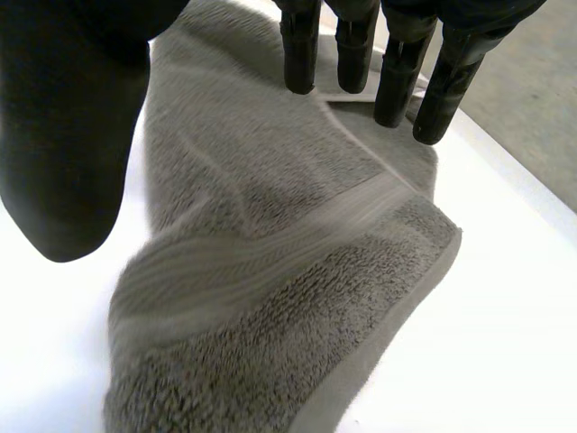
Camera distance of the point at column 567, row 155? Roughly is fine. Use a full sentence.
From the viewpoint of this photo, the point at column 567, row 155 is 62 cm away.
Along the viewing direction, how far away is the point at column 474, row 99? Roughly is fine. Use a full sentence.
From the lens, the point at column 474, row 99 is about 76 cm away.
Of the point at column 533, row 201 and the point at column 520, row 106, which lies nearer to the camera? Use a full sentence.
In this photo, of the point at column 533, row 201 and the point at column 520, row 106, the one closer to the camera is the point at column 533, row 201.
